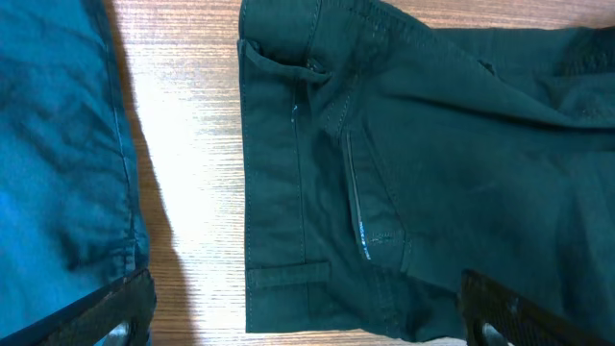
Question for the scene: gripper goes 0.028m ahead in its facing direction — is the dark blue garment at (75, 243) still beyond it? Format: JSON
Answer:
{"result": true}
